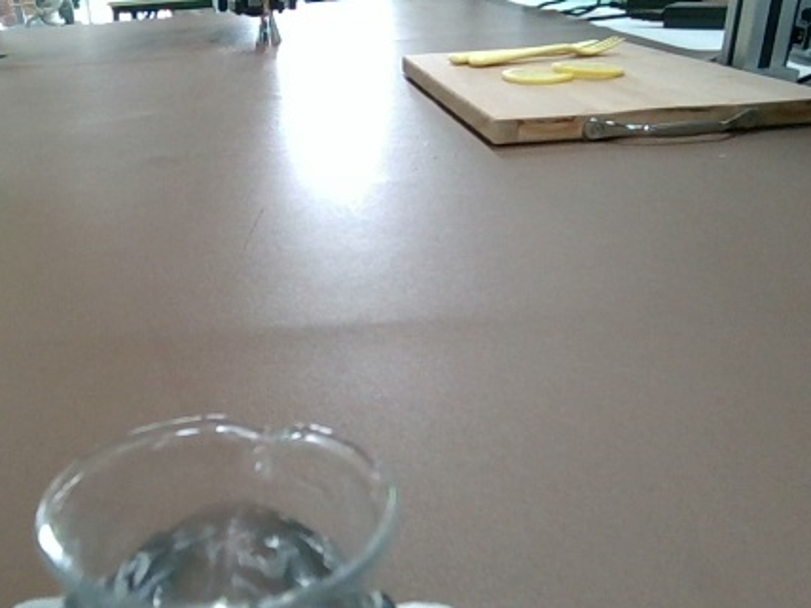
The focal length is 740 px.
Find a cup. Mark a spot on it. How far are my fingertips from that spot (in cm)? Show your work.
Where the fingertips would meet: at (250, 567), depth ≈ 16.4 cm
Cup: at (211, 544), depth ≈ 13.4 cm
Ahead = object depth - fingertip depth = 13.4 - 16.4 = -3.0 cm
Right of the fingertips ≈ -0.5 cm
Down from the fingertips ≈ -1.5 cm
Total distance = √(ahead² + right² + down²) = √((-3.0)² + (-0.5)² + (-1.5)²) = 3.4 cm
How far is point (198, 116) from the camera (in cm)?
64.7
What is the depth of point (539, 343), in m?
0.255
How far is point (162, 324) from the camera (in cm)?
28.6
